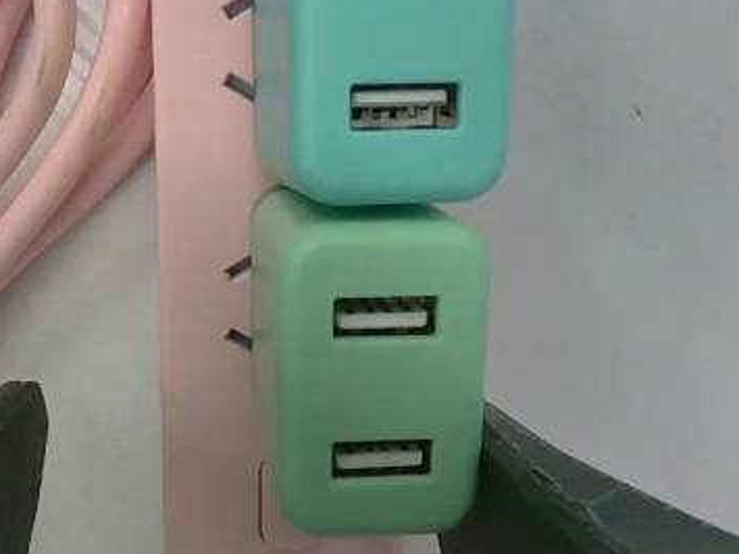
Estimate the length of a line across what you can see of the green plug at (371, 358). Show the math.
Real span ≈ 4.1 cm
Edge pixels: (371, 209), (371, 536)
Apparent span = 536 - 209 = 327 px
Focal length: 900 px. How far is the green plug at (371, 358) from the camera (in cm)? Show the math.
Depth = focal length × real span / apparent span = 900 × 4.1 / 327 = 11.3 cm
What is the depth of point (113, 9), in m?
0.154
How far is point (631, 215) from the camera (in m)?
0.175
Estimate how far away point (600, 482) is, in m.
0.099
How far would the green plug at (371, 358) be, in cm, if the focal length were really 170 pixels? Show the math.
Depth = focal length × real span / apparent span = 170 × 4.1 / 327 = 2.1 cm
